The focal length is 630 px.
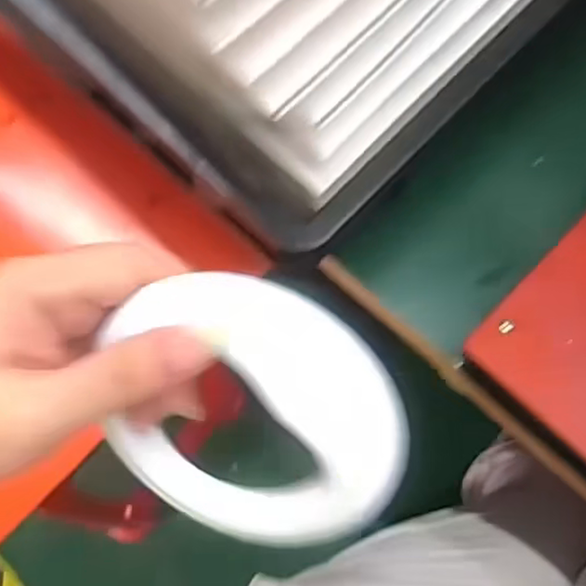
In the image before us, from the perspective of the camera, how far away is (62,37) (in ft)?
1.356

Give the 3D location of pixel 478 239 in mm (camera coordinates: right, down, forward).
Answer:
(124, -31, 426)

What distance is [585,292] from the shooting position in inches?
13.42

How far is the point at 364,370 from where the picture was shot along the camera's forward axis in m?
0.235

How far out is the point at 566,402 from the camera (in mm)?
330

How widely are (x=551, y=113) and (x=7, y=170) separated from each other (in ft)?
1.531

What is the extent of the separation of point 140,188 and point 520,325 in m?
0.381

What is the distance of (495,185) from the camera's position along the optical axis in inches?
16.87

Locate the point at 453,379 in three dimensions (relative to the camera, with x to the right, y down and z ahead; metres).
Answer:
(0.102, 0.058, 0.392)

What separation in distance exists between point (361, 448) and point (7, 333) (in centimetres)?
13.7

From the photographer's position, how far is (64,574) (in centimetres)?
103.8

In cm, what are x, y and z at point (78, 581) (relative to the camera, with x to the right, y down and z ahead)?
(-37.2, 50.7, 103.8)

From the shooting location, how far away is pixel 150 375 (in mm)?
229

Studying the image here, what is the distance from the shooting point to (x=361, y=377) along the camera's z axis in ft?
0.773

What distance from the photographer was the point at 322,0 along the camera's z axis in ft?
0.940
